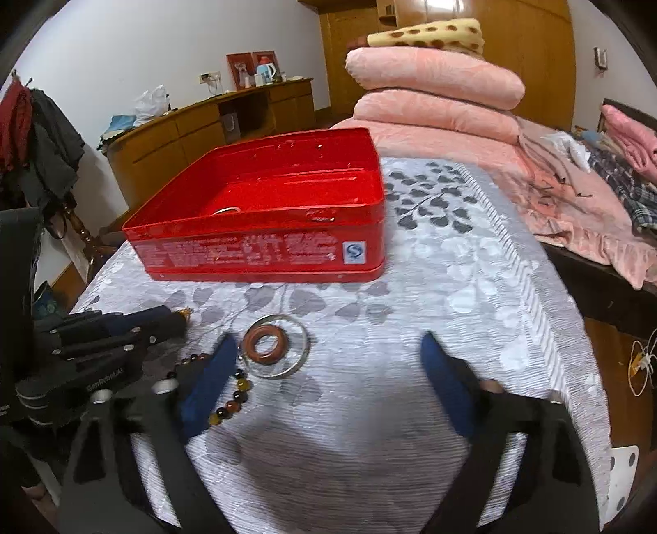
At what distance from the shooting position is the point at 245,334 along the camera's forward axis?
16.7cm

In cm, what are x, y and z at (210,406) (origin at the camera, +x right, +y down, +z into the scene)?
(-4.5, 5.2, 7.9)

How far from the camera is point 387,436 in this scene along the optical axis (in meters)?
0.112

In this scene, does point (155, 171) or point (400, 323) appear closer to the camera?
point (400, 323)

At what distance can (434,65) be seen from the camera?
56.9 centimetres

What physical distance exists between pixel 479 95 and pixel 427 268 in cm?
80.6

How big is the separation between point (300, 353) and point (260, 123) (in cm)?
241.8

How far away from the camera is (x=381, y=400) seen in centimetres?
12.7

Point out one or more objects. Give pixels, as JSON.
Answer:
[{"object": "clear glass bangle", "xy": [304, 351]}, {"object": "brown ring", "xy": [266, 345]}]

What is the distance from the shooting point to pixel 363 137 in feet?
1.031

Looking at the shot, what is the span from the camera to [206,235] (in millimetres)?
177

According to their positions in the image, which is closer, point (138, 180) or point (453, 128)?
point (453, 128)

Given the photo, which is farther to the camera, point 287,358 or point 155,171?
point 155,171

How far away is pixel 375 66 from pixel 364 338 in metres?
0.913

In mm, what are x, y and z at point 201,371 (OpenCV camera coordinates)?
(-47, 37, 79)

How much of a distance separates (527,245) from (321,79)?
13.296 ft

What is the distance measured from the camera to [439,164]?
358 millimetres

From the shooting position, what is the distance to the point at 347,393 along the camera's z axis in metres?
0.133
